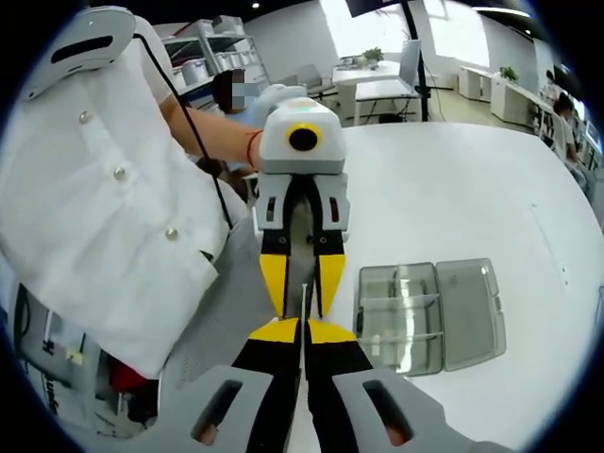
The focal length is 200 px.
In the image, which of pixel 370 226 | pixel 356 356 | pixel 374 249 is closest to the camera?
pixel 356 356

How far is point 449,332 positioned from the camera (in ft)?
0.624

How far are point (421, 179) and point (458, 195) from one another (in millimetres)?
103

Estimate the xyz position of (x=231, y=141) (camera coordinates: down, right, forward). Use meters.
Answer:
(-0.129, -0.103, 0.255)

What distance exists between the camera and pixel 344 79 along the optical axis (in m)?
1.611

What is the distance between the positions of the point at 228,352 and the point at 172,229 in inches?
6.80

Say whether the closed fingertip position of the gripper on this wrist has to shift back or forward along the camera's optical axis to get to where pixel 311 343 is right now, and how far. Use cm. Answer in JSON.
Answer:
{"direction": "back", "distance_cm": 4.5}

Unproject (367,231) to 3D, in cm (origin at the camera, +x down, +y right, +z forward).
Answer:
(0.2, 12.6, 37.5)

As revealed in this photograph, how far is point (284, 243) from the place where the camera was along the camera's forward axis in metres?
0.157

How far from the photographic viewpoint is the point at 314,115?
13.4cm

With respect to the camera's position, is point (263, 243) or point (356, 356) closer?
point (356, 356)

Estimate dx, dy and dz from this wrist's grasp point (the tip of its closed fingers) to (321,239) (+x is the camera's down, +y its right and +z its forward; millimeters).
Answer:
(-55, 11, 35)

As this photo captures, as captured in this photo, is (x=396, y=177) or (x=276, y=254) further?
(x=396, y=177)

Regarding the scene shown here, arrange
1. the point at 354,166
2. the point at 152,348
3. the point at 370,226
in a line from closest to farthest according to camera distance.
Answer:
the point at 152,348, the point at 370,226, the point at 354,166

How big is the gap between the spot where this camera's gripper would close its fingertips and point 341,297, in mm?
198

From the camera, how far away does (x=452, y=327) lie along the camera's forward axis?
193mm

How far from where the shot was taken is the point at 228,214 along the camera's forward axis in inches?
10.71

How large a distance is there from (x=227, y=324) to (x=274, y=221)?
0.541 ft

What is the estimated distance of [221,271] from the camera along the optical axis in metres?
0.240

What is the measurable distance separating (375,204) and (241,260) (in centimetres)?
30.2

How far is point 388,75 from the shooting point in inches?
57.85

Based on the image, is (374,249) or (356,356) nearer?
(356,356)

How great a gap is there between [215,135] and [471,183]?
563mm

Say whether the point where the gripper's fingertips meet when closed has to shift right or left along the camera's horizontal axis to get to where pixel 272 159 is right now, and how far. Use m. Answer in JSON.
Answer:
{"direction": "left", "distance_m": 0.031}

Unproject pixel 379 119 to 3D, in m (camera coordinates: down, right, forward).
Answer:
(-1.252, 0.867, 1.876)

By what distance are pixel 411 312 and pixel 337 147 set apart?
25.6 cm

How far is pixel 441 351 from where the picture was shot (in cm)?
17.2
